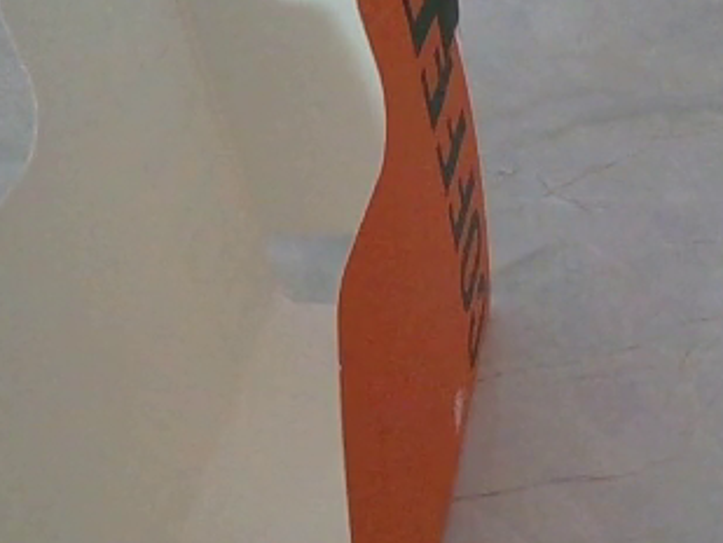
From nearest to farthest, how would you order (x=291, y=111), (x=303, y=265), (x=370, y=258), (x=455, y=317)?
(x=370, y=258)
(x=455, y=317)
(x=291, y=111)
(x=303, y=265)

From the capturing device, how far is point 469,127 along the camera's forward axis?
181 mm

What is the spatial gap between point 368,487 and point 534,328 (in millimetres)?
102

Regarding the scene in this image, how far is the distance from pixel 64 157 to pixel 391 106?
0.173 ft

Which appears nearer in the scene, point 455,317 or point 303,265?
point 455,317

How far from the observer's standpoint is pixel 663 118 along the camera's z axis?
10.54 inches

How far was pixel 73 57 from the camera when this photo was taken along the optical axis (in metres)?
0.152

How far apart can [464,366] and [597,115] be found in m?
0.116

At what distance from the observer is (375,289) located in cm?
12.7

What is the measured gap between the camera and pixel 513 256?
23.5 centimetres

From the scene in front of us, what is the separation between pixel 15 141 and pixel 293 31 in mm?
155

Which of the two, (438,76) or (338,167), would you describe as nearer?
(438,76)

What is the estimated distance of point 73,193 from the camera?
15.3 cm

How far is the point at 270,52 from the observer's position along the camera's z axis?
185mm

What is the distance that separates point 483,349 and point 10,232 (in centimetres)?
11.1

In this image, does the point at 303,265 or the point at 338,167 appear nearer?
the point at 338,167

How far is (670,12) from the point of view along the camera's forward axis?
1.010 ft

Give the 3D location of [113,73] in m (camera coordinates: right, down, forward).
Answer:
(-0.040, -0.032, 0.162)

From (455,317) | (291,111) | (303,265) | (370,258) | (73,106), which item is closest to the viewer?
(370,258)

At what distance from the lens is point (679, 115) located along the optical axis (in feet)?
0.878

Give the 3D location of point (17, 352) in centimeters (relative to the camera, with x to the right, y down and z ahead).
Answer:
(-5.1, 1.2, 14.3)

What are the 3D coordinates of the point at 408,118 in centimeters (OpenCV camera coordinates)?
(0.8, -2.3, 14.4)

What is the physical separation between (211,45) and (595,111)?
0.435 feet
